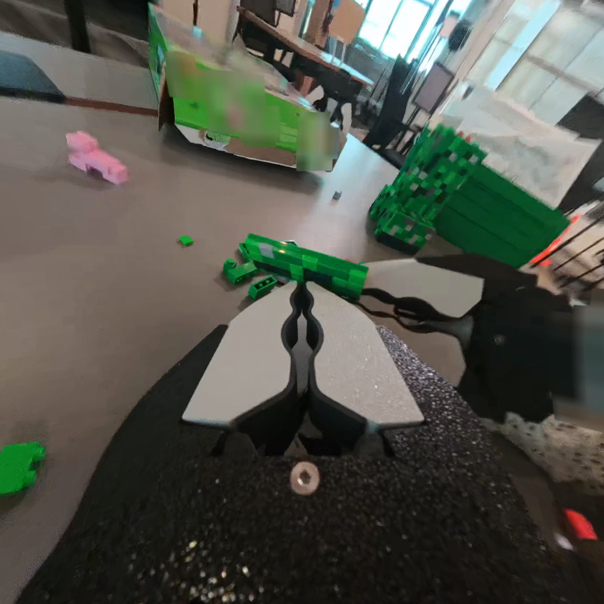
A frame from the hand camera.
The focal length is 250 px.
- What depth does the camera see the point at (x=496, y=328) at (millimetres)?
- About 144 millimetres.
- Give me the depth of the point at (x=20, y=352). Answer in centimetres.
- About 12.4 centimetres.
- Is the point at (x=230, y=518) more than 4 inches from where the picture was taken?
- No.
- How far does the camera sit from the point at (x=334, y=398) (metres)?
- About 0.069 metres.
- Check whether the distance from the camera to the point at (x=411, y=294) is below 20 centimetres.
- Yes.
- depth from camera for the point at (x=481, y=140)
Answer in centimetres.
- About 46.5 centimetres.
